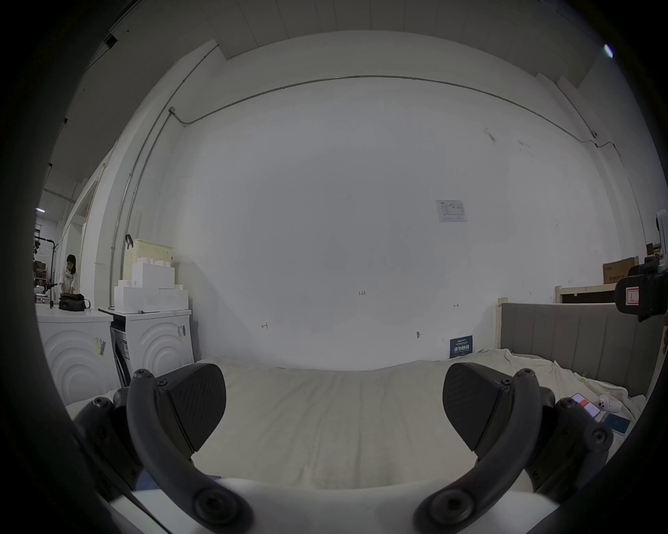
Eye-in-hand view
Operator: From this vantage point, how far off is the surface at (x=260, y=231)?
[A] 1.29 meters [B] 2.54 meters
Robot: [A]
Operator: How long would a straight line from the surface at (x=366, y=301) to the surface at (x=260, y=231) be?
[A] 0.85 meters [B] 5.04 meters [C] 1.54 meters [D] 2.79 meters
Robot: [A]
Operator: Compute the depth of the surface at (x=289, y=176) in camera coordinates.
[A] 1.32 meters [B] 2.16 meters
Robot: [A]
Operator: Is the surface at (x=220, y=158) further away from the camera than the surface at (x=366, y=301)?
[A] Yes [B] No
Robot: [A]
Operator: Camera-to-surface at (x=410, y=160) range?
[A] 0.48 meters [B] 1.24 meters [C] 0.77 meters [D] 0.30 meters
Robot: [B]
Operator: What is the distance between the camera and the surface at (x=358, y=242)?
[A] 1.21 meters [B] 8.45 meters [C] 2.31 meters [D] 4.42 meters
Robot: [A]
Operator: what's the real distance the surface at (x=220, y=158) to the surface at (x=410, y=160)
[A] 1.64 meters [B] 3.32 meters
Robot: [A]
